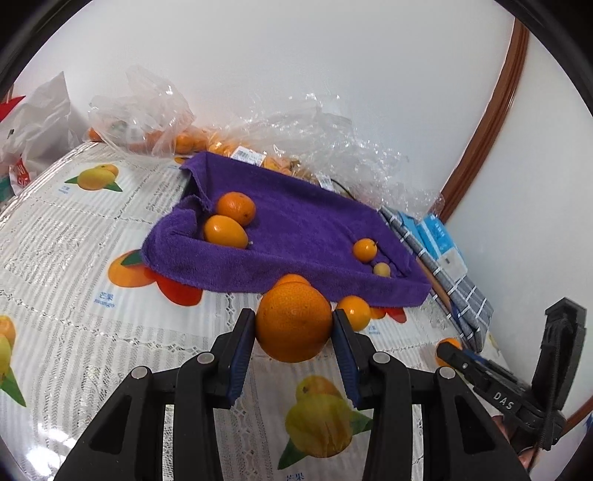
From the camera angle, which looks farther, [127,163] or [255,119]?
[255,119]

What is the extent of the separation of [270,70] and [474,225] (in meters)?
0.734

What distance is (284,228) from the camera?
11.08 inches

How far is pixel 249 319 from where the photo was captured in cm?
10.8

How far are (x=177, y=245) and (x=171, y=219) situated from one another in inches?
0.87

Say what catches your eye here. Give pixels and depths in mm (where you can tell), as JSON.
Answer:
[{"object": "purple towel", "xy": [297, 229], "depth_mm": 293}, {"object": "table", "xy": [56, 229]}]

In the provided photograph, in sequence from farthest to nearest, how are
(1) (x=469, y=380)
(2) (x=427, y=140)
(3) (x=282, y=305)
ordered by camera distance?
(2) (x=427, y=140)
(1) (x=469, y=380)
(3) (x=282, y=305)

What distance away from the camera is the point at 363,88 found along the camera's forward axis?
1.340ft

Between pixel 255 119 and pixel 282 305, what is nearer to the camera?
pixel 282 305

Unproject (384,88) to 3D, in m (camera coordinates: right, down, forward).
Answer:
(0.225, -0.411, 0.411)

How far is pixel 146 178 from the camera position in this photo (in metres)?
0.239

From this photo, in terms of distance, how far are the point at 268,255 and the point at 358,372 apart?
11.9 cm

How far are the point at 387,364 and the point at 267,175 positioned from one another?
31.7cm

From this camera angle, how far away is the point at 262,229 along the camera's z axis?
0.851 ft

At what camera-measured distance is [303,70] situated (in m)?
0.364

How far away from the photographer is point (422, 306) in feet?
1.001

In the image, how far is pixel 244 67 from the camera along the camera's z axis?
33.8cm

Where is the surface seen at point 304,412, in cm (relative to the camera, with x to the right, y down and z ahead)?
(0.8, 10.4, 12.6)
